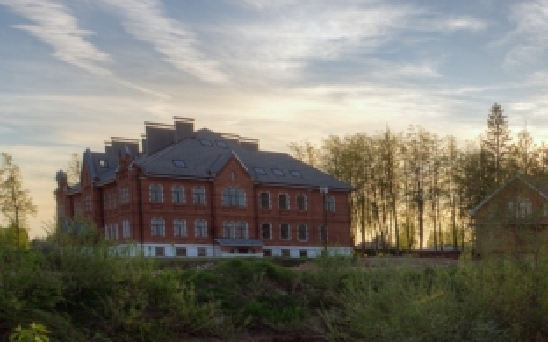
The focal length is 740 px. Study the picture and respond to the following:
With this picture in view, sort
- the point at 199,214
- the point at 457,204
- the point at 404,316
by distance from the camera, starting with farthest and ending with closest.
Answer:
the point at 457,204 → the point at 199,214 → the point at 404,316

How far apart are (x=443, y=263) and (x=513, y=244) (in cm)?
2531

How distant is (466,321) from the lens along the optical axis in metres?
21.6

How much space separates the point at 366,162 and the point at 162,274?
4125 centimetres

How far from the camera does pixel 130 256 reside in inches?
1246

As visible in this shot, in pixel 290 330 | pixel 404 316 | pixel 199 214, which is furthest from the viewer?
pixel 199 214

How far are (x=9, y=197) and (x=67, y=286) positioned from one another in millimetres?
31925

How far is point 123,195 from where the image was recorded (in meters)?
57.2

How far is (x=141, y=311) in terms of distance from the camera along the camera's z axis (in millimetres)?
29934

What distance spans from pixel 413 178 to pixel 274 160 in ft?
47.4

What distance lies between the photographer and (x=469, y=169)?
6568 centimetres

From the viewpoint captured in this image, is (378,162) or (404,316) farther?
(378,162)

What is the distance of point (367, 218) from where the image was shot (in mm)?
72086

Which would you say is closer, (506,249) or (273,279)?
(506,249)

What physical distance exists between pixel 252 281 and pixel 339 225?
28.1 m

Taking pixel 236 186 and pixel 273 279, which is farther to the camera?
pixel 236 186

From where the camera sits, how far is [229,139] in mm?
66181

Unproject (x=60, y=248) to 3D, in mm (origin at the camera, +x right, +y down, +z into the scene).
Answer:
(-8571, 3147, 30445)

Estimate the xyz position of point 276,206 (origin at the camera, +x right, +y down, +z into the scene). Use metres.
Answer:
(0.25, 2.90, 60.78)

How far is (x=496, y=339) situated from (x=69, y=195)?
176 ft

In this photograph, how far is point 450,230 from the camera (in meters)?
72.3

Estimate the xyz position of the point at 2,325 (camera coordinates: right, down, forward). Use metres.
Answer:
(-9.68, 5.55, 26.93)

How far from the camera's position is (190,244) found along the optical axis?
5689 centimetres
